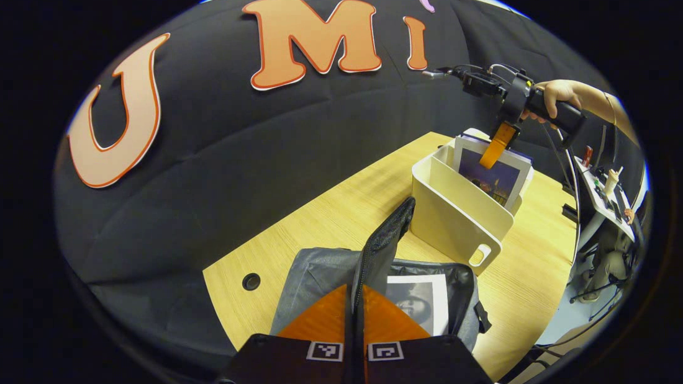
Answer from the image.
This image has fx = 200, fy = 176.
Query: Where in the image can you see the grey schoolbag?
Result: (326,272)
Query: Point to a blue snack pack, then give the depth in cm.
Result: not visible
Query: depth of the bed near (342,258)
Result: not in this picture
